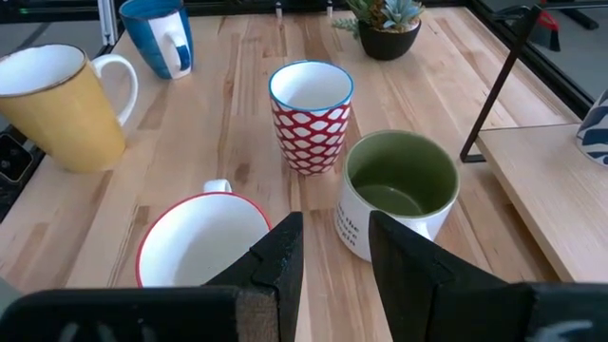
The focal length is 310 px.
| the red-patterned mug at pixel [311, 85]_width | 7.2 cm. |
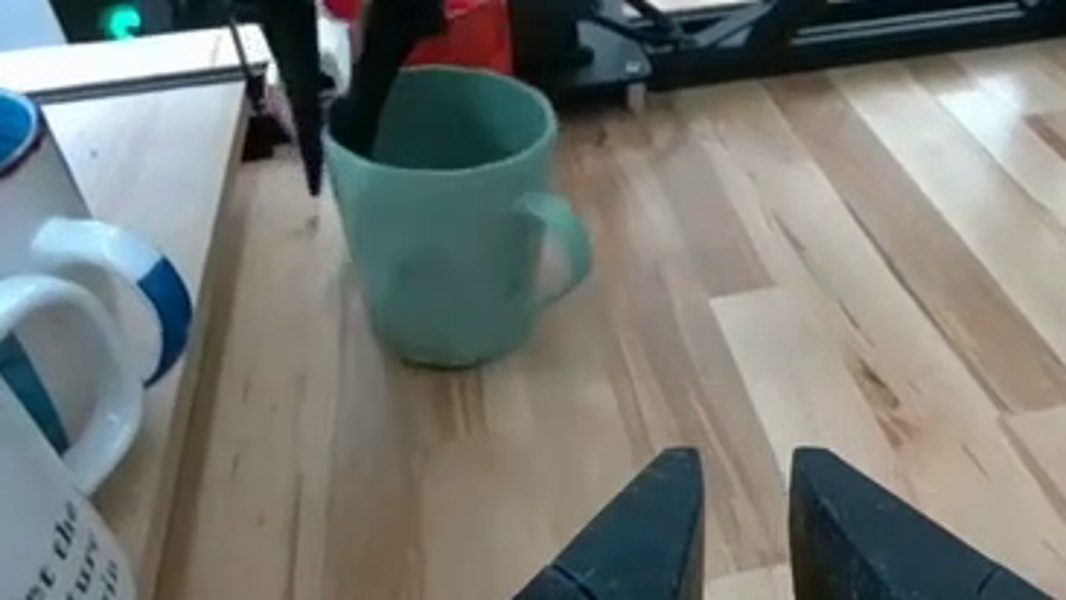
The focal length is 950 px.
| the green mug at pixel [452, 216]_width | 8.3 cm. |
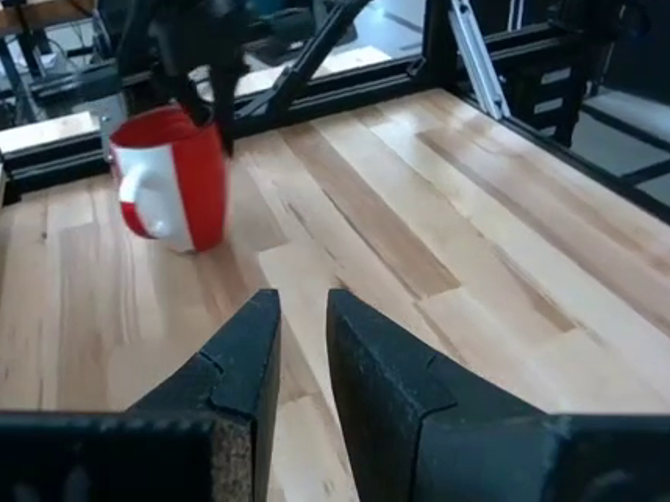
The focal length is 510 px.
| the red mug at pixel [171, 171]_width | 8.5 cm. |
